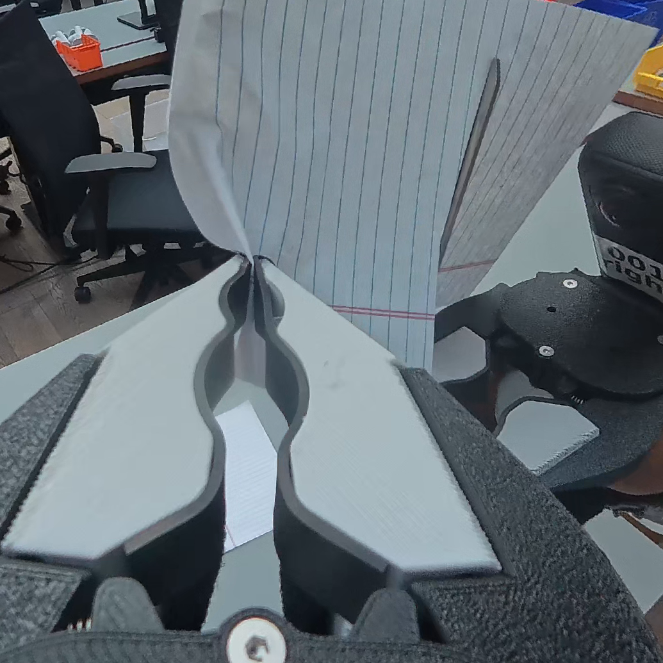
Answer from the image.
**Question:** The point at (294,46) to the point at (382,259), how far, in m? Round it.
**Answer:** approx. 0.06 metres

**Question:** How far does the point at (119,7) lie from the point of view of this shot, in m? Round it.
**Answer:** approx. 2.14 metres

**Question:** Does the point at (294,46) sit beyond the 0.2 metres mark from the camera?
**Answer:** no

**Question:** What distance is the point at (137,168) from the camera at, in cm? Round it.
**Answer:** approx. 126 centimetres

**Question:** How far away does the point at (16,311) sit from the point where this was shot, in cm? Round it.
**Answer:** approx. 186 centimetres

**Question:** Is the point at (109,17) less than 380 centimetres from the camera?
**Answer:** yes

